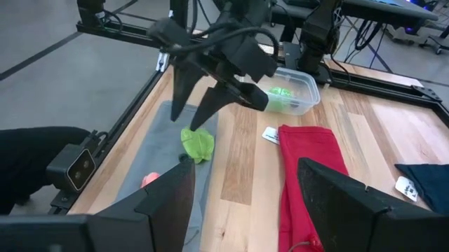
Query: From where the fingers are now, what move reaches the white tag at column 404, row 185? Give all three directions. No need to be exact.
Result: Roughly 311 mm right, 186 mm down and 247 mm forward.
Query: I'm aiming for the round green toy at column 276, row 106: left or right from here?
Result: Going by the photo, right.
Query: tcp to the leaf at column 198, row 142 along the approach axis, how far
No need to be exact.
Result: Approximately 228 mm.
Query: Relative to the gripper, how far over to the left or right is the leaf at column 198, row 142? No need to be exact.
Result: From here, 52 mm left.
Query: Would moving the gripper 200 mm in its pointing direction leave it still before the round green toy at column 276, row 106? True or false?
Result: true
